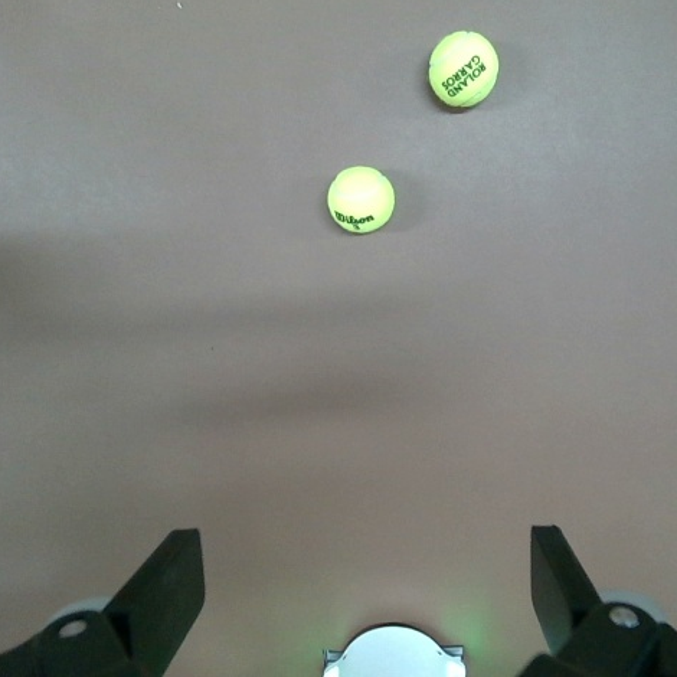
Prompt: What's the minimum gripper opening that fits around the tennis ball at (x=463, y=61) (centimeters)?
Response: 6cm.

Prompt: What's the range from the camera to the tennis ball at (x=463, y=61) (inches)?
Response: 20in.

